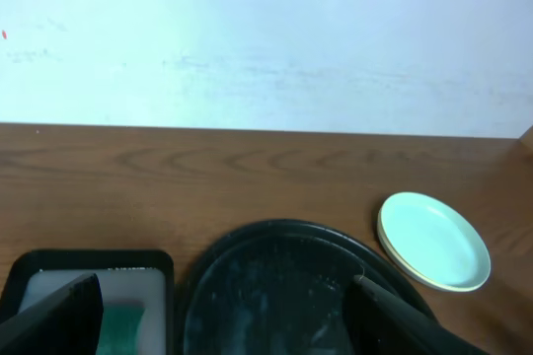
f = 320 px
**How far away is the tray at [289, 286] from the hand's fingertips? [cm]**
38.4 centimetres

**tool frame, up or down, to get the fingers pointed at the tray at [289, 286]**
down

